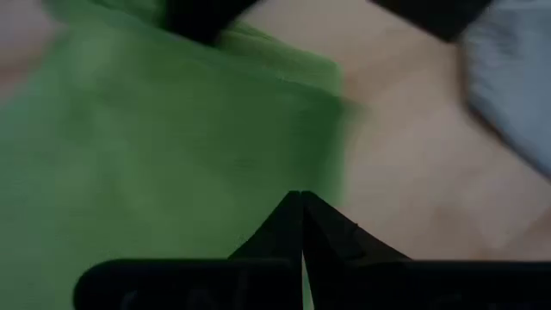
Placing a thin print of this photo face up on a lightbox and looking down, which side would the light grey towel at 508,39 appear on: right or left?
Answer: right
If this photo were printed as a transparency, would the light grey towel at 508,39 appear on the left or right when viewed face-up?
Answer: right
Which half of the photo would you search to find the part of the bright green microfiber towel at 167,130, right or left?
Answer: left
